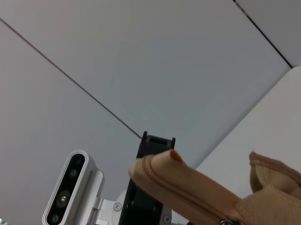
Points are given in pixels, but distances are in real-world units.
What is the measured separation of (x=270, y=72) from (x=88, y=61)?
46.1 centimetres

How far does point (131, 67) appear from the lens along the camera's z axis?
683 millimetres

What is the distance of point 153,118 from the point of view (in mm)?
717

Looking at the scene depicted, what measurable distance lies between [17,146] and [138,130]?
288 millimetres

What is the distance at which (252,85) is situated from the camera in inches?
29.26

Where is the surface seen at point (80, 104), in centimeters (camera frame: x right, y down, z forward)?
(-17.5, -2.1, 67.9)

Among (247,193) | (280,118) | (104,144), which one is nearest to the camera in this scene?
(247,193)

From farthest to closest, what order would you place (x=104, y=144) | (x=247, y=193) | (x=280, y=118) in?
(x=104, y=144) → (x=280, y=118) → (x=247, y=193)

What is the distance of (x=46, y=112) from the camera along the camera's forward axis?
2.199 feet

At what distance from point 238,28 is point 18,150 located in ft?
1.989

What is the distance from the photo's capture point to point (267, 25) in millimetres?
679

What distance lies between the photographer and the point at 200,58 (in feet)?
2.321

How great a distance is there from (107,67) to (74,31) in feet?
0.350

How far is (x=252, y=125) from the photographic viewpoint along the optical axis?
68.9cm

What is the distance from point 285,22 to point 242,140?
0.904 feet

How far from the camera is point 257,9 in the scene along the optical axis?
66.4 centimetres

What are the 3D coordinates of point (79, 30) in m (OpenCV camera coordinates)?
(-0.168, -0.187, 0.648)

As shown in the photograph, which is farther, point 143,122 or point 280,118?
point 143,122

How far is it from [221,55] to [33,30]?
44.4cm

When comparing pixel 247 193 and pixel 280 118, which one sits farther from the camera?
pixel 280 118

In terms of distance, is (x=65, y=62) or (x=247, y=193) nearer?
(x=247, y=193)

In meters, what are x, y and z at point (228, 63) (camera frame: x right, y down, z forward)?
(0.187, -0.126, 0.722)

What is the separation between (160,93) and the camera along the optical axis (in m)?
0.708
